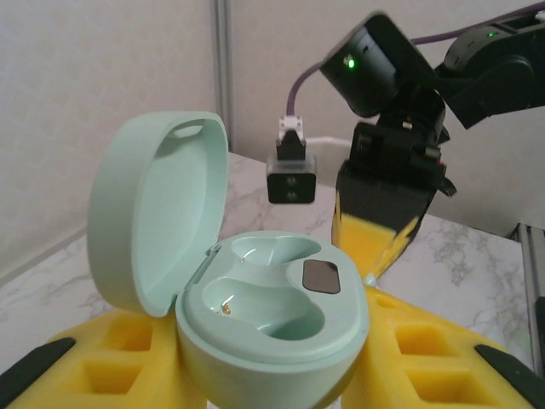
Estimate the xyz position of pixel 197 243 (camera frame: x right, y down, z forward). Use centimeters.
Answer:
(-2.1, 1.1, 9.5)

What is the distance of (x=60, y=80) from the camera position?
0.51 meters

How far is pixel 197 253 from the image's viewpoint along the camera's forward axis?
0.09 m

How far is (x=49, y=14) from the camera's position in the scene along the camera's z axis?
1.518 ft

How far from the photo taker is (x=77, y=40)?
507 millimetres

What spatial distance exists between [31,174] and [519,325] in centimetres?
76.8

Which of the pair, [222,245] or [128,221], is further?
[222,245]

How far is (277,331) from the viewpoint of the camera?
0.221ft

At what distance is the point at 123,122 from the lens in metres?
0.63

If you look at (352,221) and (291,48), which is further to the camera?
(291,48)

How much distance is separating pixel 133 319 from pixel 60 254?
1.923ft

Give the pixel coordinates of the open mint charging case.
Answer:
(272, 332)

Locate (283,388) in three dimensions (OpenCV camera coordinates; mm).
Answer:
(2, 30, 53)

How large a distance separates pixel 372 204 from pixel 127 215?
18.4 centimetres

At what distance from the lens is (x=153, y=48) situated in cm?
63.8

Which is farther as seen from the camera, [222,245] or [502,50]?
[502,50]

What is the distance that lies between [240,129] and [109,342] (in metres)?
0.89

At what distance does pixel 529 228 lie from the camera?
66.5 cm
